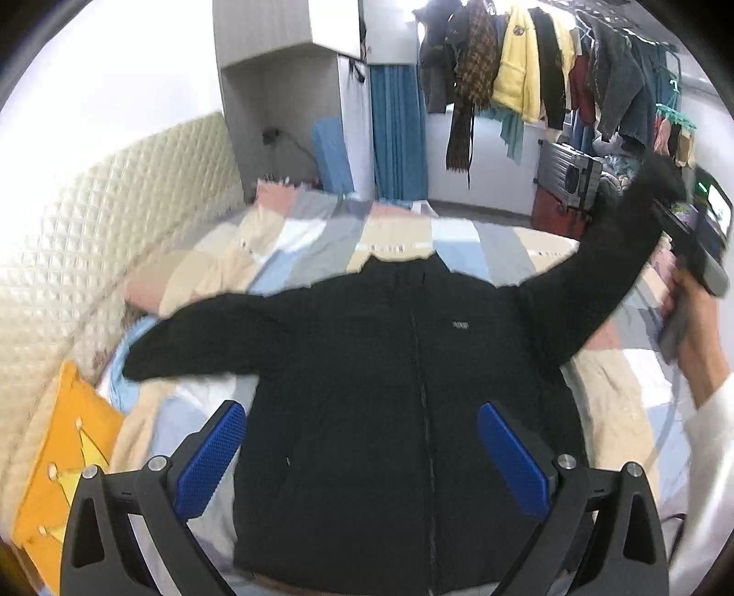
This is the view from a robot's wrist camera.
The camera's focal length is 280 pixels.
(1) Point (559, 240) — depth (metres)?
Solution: 0.855 metres.
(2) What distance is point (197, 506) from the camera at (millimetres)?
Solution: 62 millimetres.
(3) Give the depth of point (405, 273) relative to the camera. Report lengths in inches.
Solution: 26.6 inches.
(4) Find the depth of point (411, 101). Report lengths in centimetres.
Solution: 159.4 centimetres.
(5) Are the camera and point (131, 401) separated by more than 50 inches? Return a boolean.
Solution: False
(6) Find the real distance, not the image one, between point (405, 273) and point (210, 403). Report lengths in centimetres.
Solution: 52.9 centimetres.
